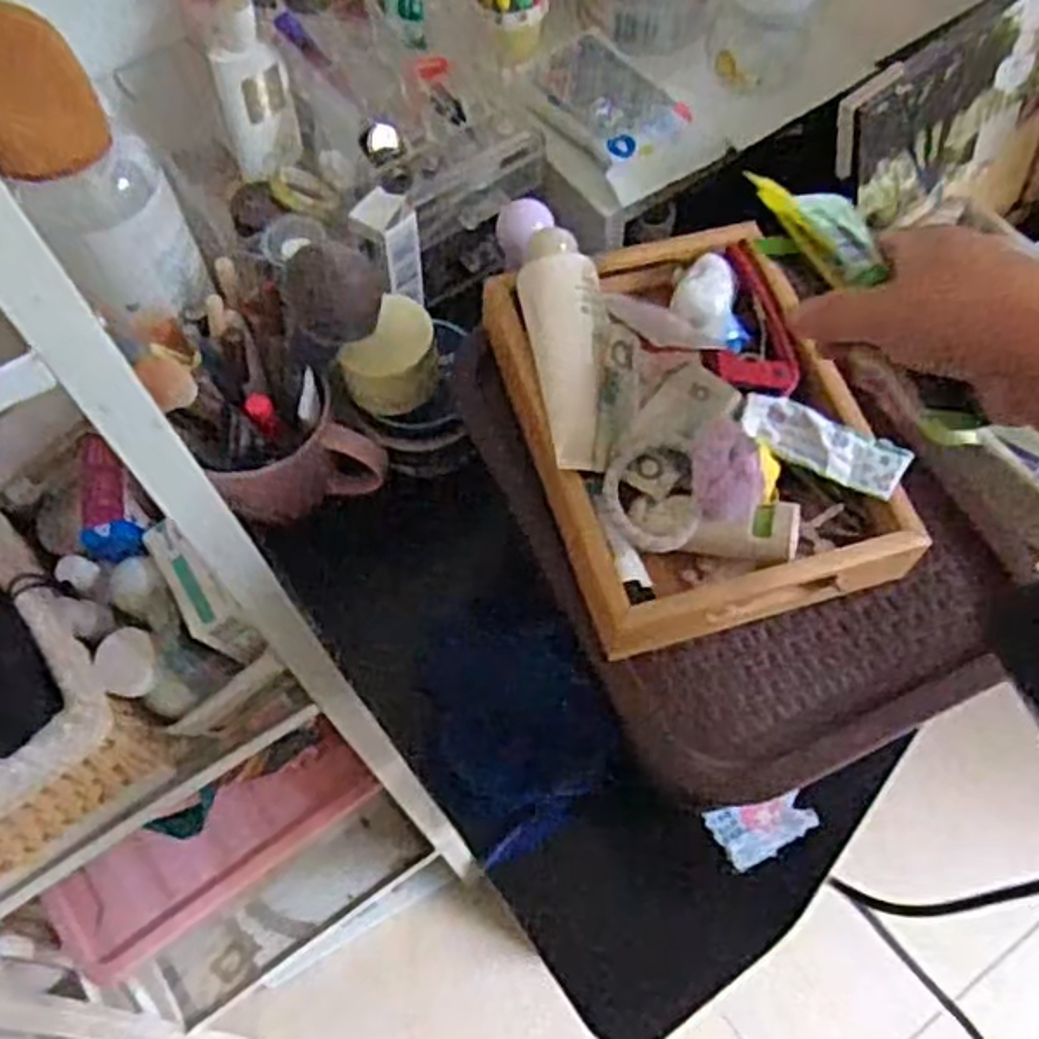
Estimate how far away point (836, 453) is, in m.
0.472
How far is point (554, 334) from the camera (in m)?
0.467
